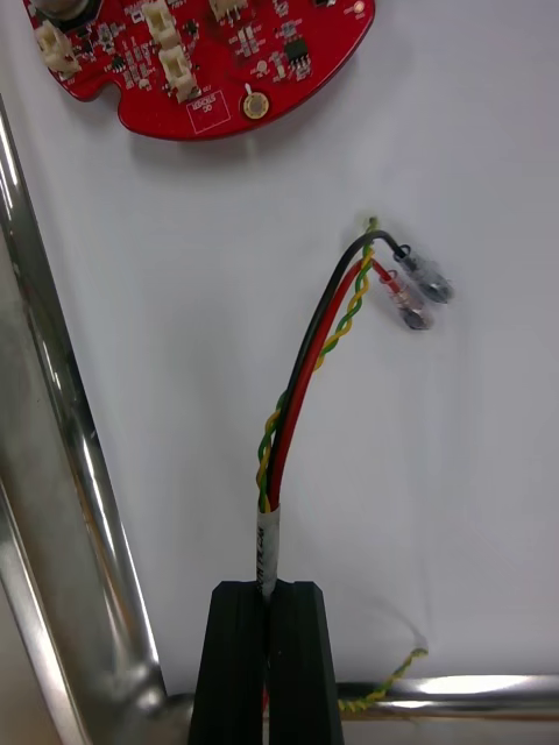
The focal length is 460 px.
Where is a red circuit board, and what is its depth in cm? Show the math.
Location: (226, 63)
Opposite edges: (213, 14), (213, 136)
Apparent size = 136 - 14 = 122 px
Physical size: about 2.8 cm
Distance = focal length * physical size / apparent size = 460 * 2.8 / 122 = 10.6 cm
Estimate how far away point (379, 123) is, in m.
0.12
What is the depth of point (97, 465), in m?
0.16
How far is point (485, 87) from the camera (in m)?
0.12
